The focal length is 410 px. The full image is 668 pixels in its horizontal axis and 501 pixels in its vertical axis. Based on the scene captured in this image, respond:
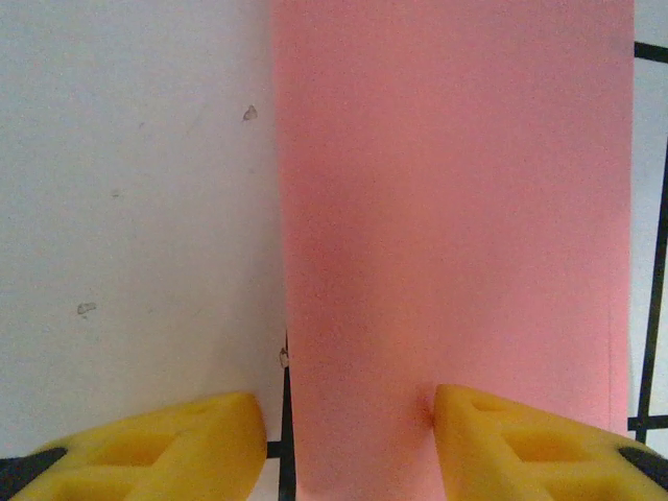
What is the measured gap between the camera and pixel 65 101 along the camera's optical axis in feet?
0.23

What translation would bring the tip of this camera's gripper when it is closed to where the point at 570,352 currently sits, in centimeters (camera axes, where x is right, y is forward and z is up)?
(5.4, 0.2, 1.1)

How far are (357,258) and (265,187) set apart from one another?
0.02 meters

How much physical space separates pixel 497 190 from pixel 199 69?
0.06 meters

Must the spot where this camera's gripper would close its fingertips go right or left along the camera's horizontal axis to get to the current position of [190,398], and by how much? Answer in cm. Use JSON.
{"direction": "left", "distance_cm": 2.9}

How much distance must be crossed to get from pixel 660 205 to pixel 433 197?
0.06 meters

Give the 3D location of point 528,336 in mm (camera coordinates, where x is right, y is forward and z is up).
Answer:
(44, 92, -19)

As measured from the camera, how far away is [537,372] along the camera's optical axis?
94 mm

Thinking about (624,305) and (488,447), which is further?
(624,305)

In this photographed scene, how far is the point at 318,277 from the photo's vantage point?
0.08 meters

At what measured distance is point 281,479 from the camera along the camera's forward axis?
0.280ft

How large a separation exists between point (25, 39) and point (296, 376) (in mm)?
76

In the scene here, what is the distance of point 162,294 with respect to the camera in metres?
0.08

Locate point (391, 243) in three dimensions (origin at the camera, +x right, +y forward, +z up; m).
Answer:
(0.012, 0.083, 0.002)

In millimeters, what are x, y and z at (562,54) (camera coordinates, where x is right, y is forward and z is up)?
(49, 87, 42)

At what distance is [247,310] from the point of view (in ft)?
0.27

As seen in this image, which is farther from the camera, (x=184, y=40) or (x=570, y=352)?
(x=570, y=352)

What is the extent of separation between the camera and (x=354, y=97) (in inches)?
3.07

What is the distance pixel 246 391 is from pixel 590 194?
86 millimetres

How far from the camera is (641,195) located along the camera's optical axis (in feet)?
0.31

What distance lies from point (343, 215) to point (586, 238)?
2.24 inches

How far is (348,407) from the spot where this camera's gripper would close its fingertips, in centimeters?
1.0

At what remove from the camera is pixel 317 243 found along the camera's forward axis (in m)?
0.08
